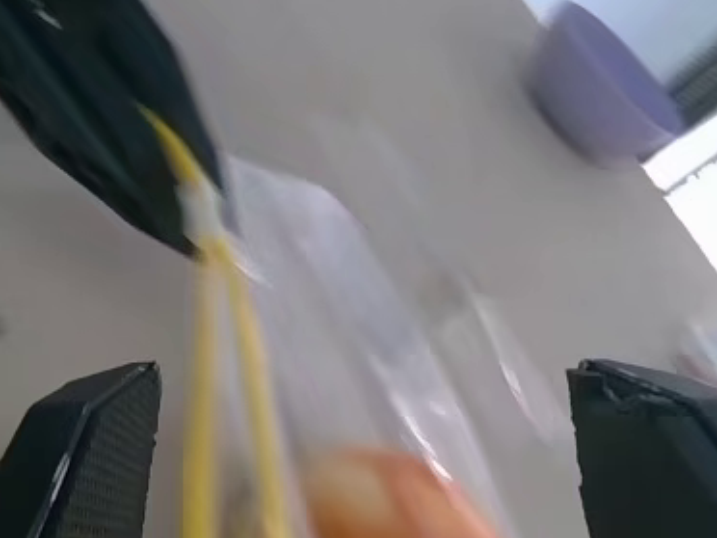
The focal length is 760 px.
What is the distance between the camera and the point at (667, 432)? Tell me briefly.
3.0 inches from the camera.

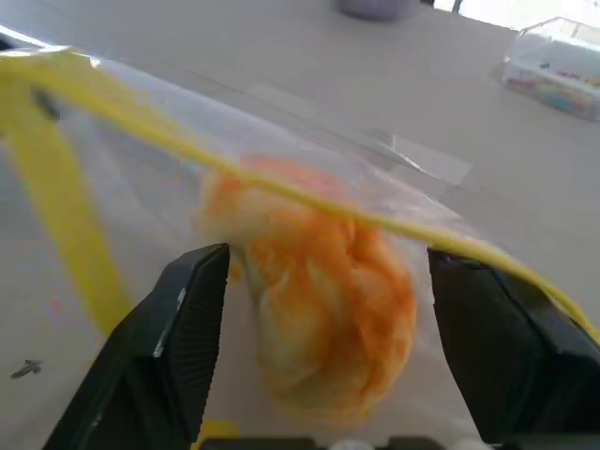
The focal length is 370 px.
What is the distance between the camera and the point at (186, 294)? Tell me briefly.
2.7 inches from the camera.

